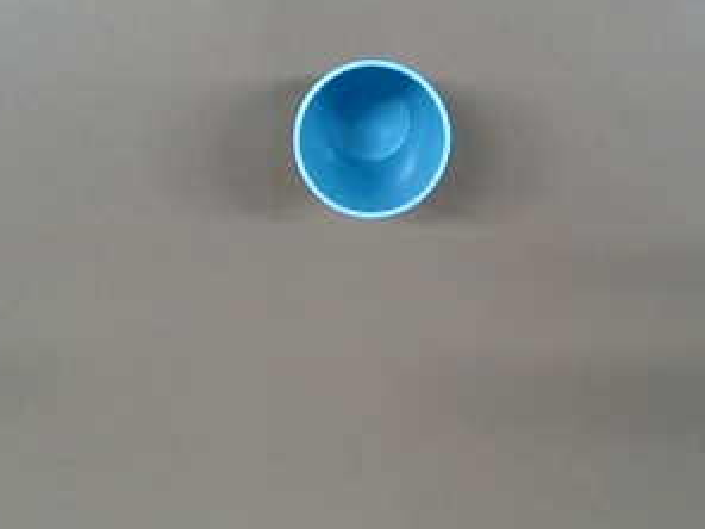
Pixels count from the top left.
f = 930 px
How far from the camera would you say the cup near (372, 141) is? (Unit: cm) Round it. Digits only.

56

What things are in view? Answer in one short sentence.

A single blue cup is on a plain greyish-brown surface.

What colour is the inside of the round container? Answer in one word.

Blue

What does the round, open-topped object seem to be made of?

It seems to be made of plastic.

